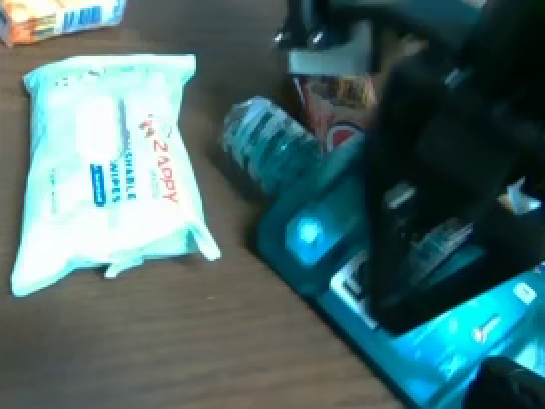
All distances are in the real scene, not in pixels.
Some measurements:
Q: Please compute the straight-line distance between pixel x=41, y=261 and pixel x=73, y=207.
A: about 2.6 cm
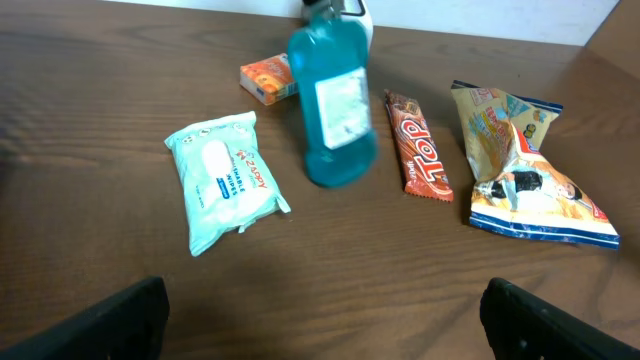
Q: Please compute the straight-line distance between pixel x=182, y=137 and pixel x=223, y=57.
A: about 20.3 cm
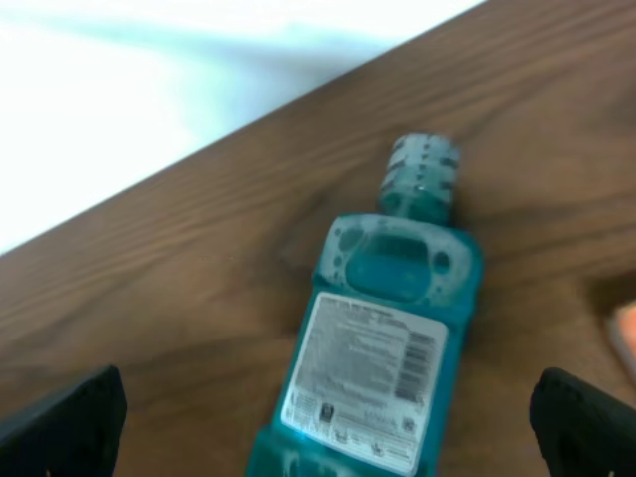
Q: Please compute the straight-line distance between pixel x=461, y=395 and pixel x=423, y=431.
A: about 3.7 cm
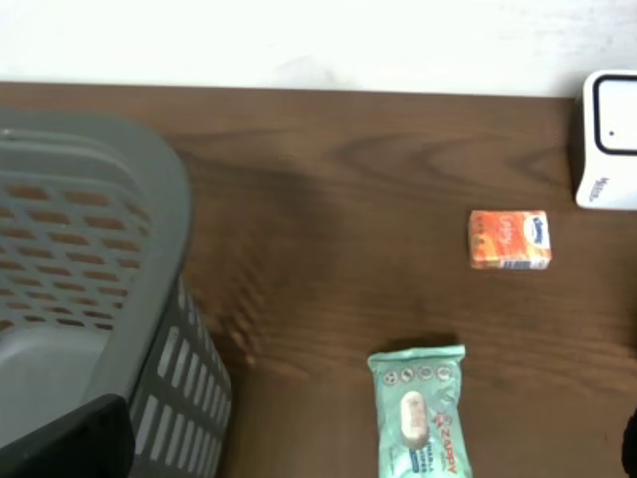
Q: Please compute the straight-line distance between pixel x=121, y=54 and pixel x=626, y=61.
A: about 58.8 cm
